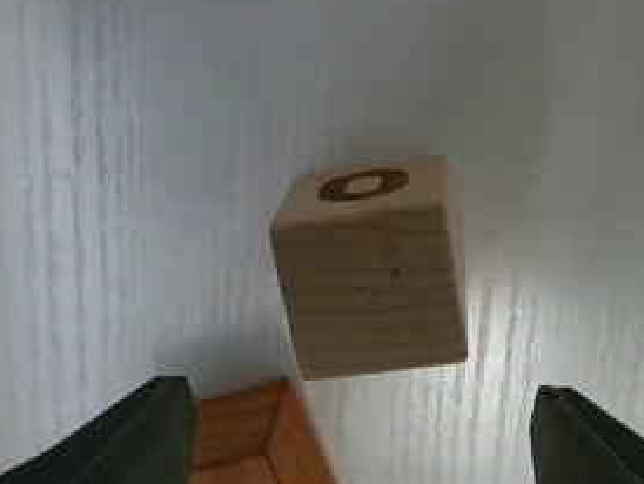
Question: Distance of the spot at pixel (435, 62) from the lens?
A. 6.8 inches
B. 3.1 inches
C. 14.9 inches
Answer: A

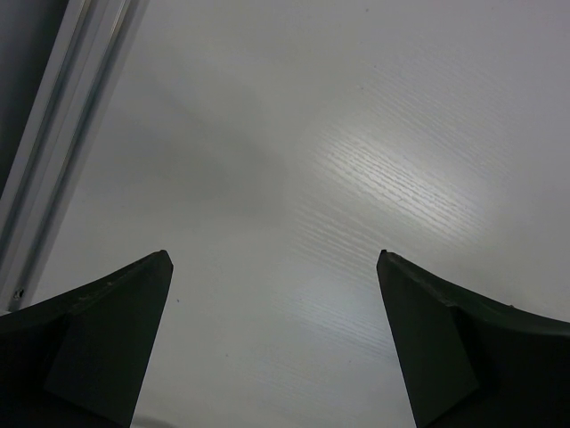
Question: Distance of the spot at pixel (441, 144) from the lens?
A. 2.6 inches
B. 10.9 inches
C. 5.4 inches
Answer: B

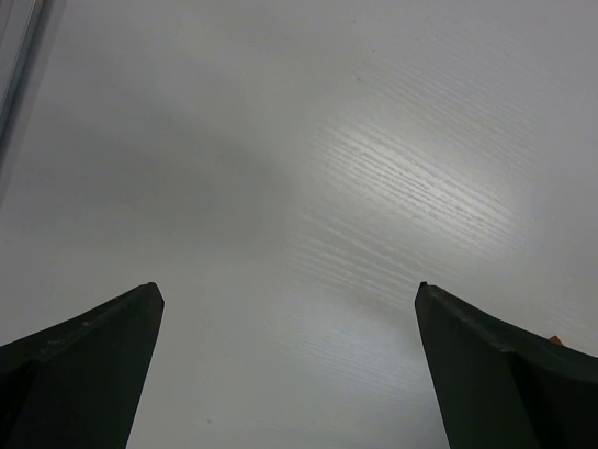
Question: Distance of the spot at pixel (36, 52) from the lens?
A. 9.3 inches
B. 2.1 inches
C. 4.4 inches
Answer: A

